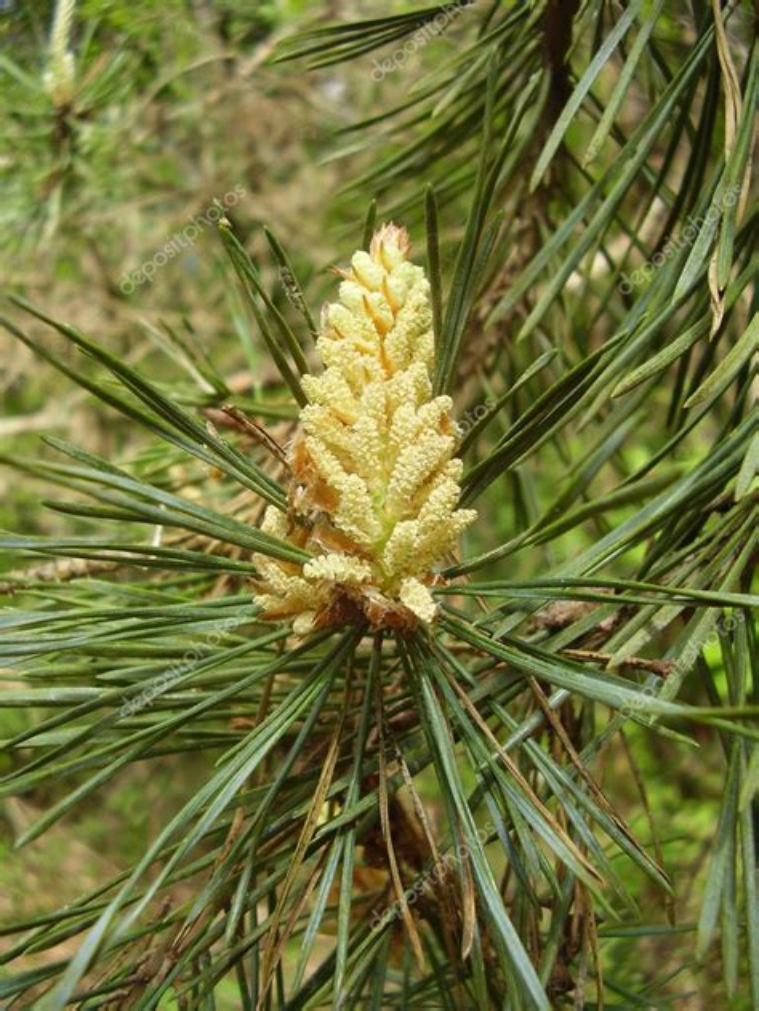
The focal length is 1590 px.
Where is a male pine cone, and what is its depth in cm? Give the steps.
Pixel: (370, 458)
Edge pixels: (351, 618), (396, 227)
Size in pixels = √((396 - 351)² + (618 - 227)²) = 394 px
Actual size ≈ 4.3 cm
Depth = focal length × actual size / size in pixels = 1590 × 4.3 / 394 = 17.4 cm
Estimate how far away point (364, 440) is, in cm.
17.1
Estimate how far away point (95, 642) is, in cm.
17.0
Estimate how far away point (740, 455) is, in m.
0.176
